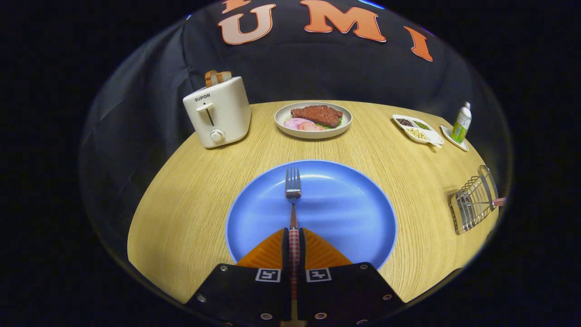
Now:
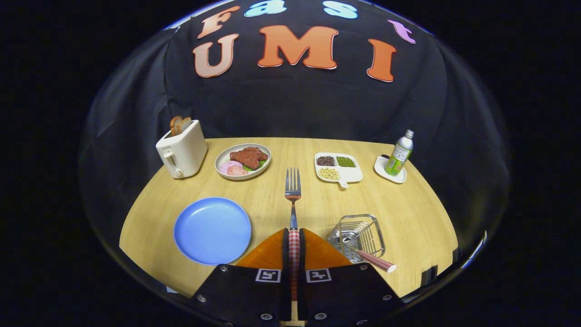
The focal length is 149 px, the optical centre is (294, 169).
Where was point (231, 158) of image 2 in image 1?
[295, 115]
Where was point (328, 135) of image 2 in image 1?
[384, 103]
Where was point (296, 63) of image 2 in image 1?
[347, 32]
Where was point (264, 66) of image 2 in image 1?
[312, 31]
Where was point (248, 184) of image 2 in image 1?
[334, 143]
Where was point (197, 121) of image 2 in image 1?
[239, 77]
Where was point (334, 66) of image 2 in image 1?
[384, 40]
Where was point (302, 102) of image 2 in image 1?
[357, 66]
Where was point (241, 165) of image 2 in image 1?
[313, 123]
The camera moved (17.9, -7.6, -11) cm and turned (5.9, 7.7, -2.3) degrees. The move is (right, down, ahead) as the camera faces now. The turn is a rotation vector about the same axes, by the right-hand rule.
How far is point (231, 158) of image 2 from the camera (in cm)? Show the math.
In image 1: (295, 115)
Lens distortion: too large to triangulate
Depth ≈ 49.0 cm
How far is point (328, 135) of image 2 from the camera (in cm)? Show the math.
In image 1: (384, 103)
Lens distortion: too large to triangulate
Depth ≈ 72.2 cm
